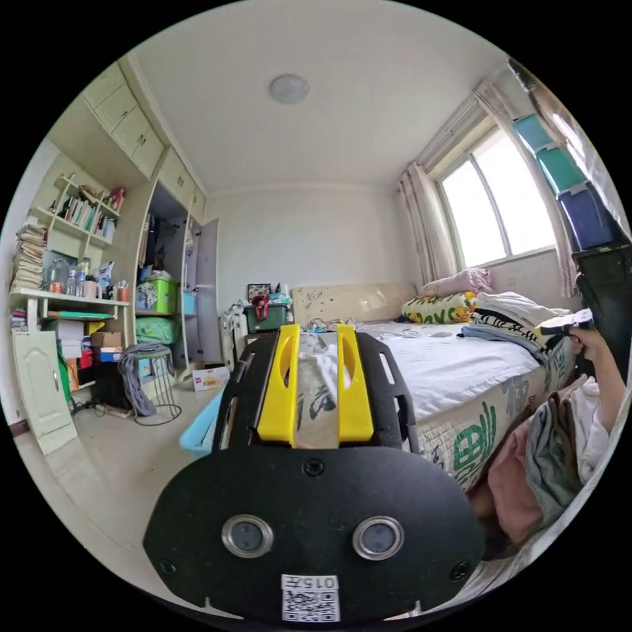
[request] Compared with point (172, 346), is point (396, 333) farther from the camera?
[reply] No
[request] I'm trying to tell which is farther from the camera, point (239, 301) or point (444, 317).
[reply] point (239, 301)
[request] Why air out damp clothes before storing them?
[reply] To prevent mould and musty smells
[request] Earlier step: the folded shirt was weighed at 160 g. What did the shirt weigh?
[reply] 160 g
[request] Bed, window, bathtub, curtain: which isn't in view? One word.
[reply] Bathtub
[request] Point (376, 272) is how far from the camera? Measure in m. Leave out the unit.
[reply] 3.92
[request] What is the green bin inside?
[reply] The green bin is inside the open wardrobe on the left.
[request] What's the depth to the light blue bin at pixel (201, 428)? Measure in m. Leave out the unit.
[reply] 0.80
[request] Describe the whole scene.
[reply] This is a bedroom with a bed holding folded clothes, beside a bright window with curtains. On the left are a cluttered desk, bookshelves and an open wardrobe. A black gripper with yellow jaws is in front, and someone's arm reaches in from the right.
